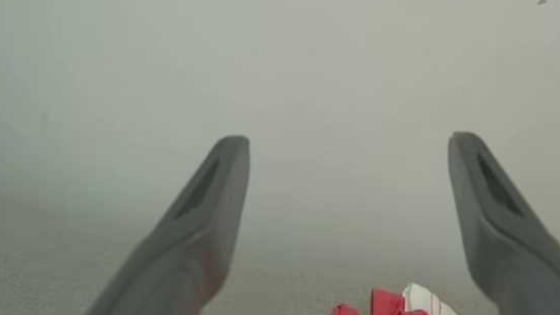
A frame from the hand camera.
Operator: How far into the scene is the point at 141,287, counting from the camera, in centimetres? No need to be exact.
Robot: Around 8 centimetres.
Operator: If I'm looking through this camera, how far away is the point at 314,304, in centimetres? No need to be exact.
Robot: I'd say 34 centimetres.
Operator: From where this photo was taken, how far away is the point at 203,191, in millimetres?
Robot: Its depth is about 99 millimetres.
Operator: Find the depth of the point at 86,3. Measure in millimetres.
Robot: It's 424 millimetres away.
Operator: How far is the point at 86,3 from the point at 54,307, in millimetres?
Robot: roughly 239 millimetres
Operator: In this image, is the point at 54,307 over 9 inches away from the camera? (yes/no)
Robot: yes
